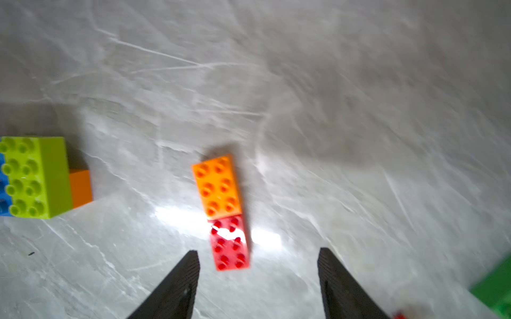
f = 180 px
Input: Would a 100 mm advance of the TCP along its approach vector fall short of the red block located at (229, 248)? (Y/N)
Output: N
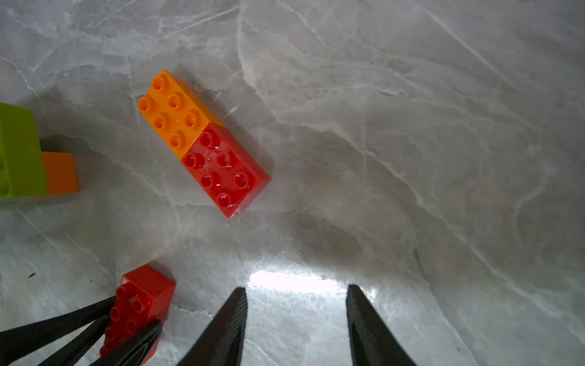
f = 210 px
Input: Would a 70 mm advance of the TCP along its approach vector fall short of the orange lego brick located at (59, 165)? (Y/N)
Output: Y
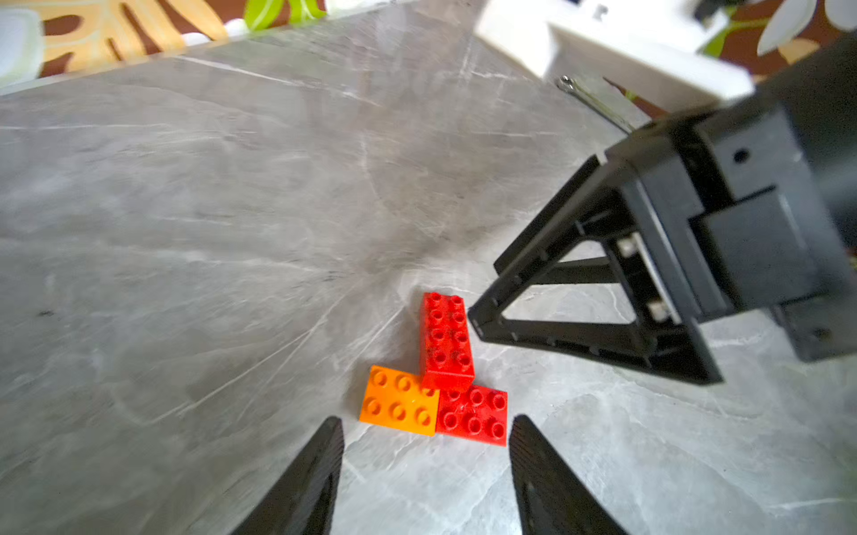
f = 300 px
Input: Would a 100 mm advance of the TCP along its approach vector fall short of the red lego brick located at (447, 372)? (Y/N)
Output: N
